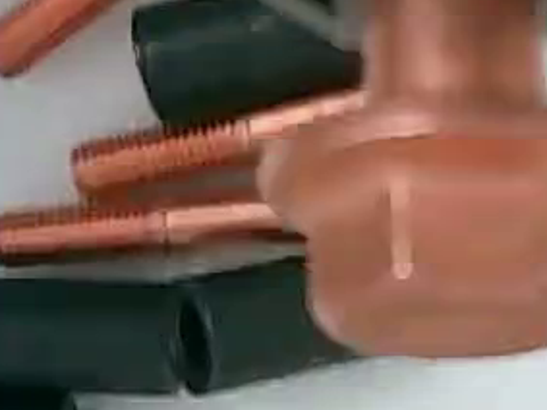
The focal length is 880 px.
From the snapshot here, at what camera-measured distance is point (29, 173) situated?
28.1 centimetres

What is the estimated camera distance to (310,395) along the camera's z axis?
298 mm

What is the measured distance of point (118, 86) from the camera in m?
0.282

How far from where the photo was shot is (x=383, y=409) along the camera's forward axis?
301 millimetres

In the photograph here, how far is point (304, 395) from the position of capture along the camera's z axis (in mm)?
297

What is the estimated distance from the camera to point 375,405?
301mm

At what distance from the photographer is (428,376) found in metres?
0.303

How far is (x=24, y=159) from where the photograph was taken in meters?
0.281
